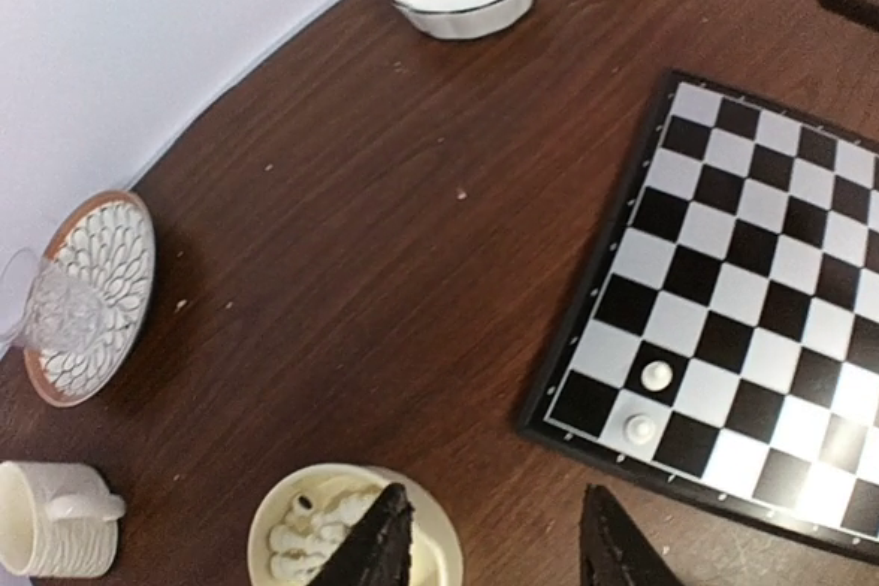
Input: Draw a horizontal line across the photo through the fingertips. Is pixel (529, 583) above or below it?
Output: Below.
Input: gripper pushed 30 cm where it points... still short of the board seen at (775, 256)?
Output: Nope.
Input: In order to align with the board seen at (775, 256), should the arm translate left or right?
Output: Right.
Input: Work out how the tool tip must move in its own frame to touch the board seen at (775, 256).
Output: 17.4 cm right; 3.4 cm down; 19.2 cm forward.
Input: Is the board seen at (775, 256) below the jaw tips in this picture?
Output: Nope.
